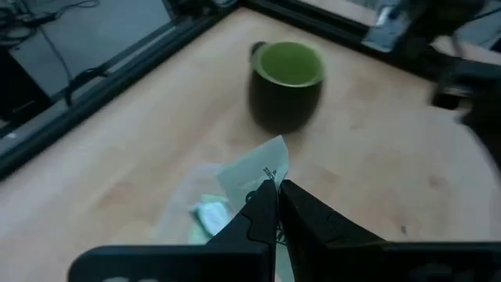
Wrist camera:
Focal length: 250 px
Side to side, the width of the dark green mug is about 9 centimeters.
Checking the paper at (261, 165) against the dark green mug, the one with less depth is the paper.
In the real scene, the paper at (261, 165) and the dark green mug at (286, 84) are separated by 19 centimeters, point to point.
